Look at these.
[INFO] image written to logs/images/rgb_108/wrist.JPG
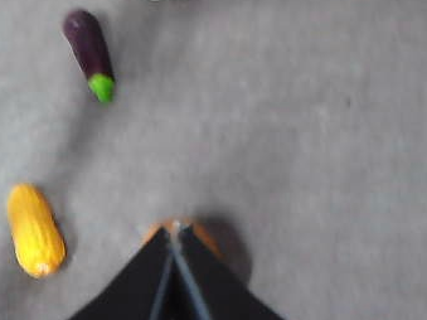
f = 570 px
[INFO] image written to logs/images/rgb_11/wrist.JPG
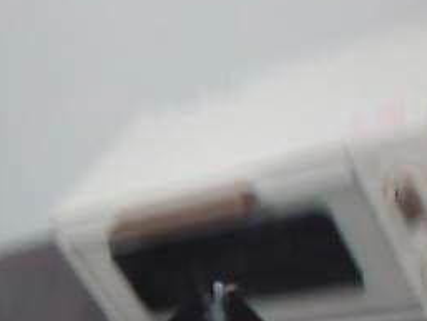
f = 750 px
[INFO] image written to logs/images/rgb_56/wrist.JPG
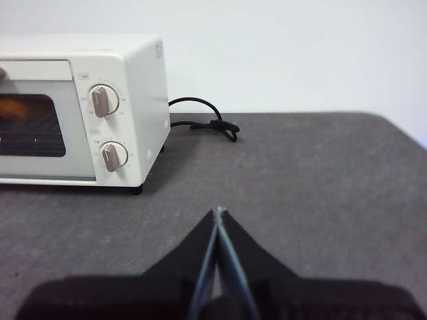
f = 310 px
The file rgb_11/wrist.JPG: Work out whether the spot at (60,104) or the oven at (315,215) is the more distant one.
My answer is the spot at (60,104).
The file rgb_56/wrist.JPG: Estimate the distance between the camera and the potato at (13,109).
That's 39.8 centimetres.
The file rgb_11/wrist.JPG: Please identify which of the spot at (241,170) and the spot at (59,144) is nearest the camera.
The spot at (241,170), by the look of it.
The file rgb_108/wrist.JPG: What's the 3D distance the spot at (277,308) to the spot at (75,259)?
24.3 centimetres or so.
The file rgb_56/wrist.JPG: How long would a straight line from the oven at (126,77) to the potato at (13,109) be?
Estimated: 15.7 centimetres.
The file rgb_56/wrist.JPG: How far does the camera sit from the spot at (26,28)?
Around 70.9 centimetres.
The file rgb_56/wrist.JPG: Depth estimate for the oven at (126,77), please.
36.8 centimetres, roughly.
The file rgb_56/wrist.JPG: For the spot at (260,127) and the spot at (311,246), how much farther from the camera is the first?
It's 33.8 centimetres farther away.
